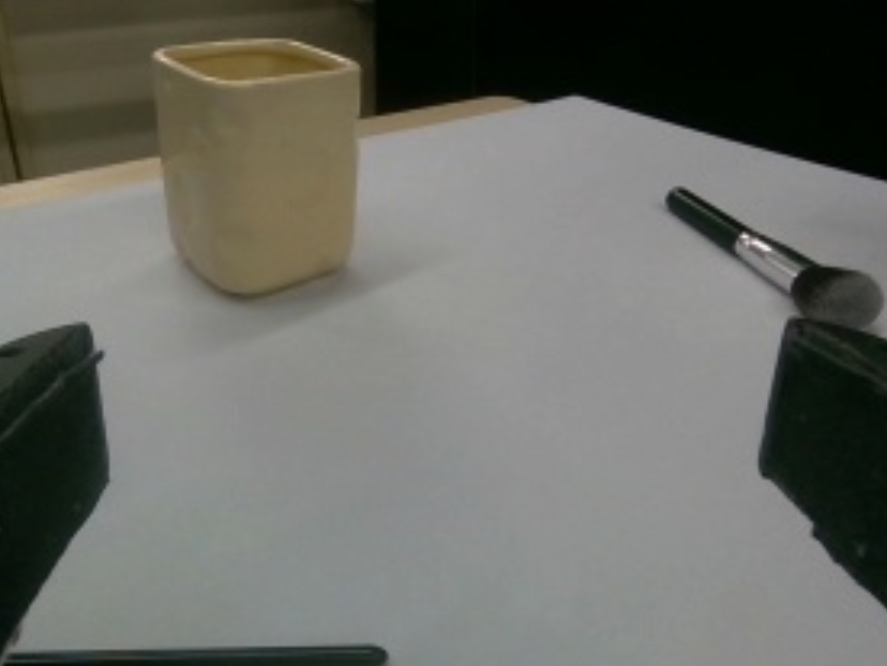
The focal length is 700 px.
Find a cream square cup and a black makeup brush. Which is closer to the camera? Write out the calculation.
Cream square cup: pixel (255, 98), depth ≈ 29.5 cm
Black makeup brush: pixel (837, 294), depth ≈ 34.2 cm
Depths: 29.5 < 34.2
Closer to the camera: cream square cup
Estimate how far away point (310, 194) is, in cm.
33.5
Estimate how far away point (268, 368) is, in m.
0.301
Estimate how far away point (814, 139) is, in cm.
92.6
